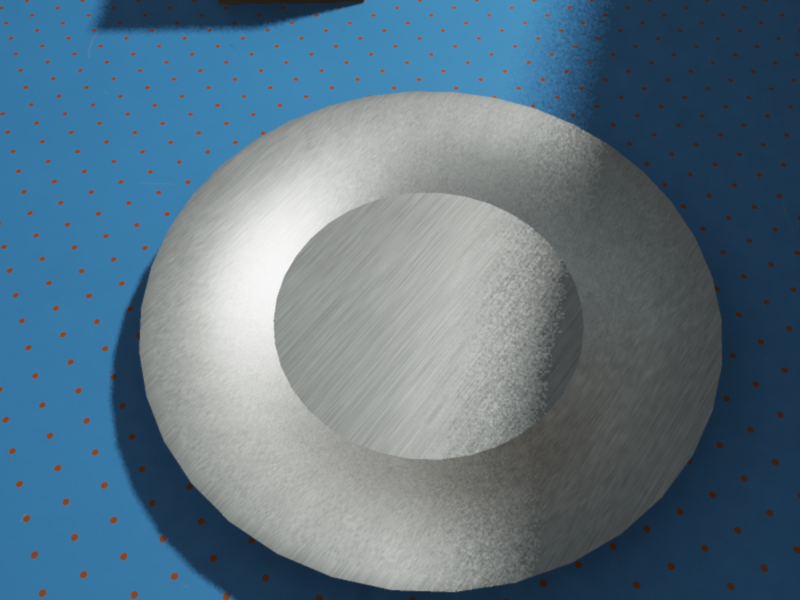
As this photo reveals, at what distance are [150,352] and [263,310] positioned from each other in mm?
34

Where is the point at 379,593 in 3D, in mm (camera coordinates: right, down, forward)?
(-5, 71, 186)

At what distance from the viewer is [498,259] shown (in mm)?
233

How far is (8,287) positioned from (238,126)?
0.303ft

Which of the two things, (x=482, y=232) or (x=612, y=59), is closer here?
(x=482, y=232)

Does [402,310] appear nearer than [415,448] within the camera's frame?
No

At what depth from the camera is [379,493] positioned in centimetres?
18.9

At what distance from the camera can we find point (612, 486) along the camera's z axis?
186 mm

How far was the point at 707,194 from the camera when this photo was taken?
0.822 feet

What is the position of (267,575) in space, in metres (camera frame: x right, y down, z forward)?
(-0.033, 0.068, 0.189)

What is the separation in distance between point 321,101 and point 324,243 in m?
0.067

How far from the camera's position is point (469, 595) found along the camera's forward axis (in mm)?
186

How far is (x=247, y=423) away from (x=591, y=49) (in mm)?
191

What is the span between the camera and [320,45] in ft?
0.959

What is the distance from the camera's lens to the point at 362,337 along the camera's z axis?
220mm

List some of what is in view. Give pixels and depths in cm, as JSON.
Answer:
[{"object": "plate", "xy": [430, 341], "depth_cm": 21.8}]

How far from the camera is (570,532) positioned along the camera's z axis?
179 millimetres
